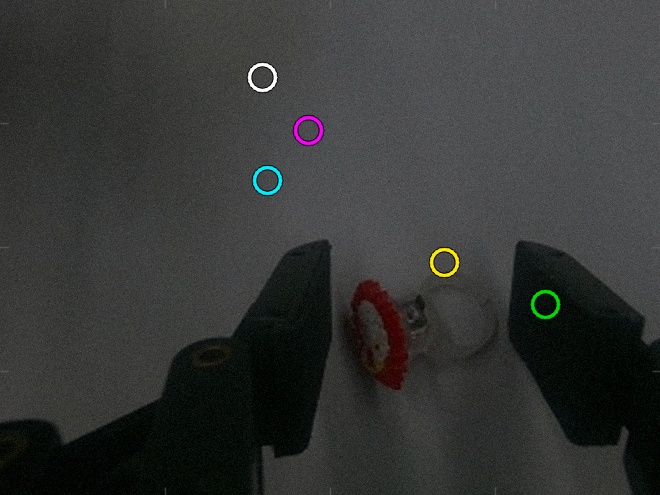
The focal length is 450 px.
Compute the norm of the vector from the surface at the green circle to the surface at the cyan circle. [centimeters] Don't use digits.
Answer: Eight centimetres.
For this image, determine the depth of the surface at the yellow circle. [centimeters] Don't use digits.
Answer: Eleven centimetres.
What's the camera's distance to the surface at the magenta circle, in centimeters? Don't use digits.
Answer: Thirteen centimetres.
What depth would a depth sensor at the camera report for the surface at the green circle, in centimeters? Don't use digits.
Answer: Seven centimetres.
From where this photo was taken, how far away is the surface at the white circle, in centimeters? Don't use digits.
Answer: Fifteen centimetres.
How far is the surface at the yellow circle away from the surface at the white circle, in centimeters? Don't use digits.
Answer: Eight centimetres.
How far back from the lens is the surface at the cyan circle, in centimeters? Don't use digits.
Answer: Thirteen centimetres.
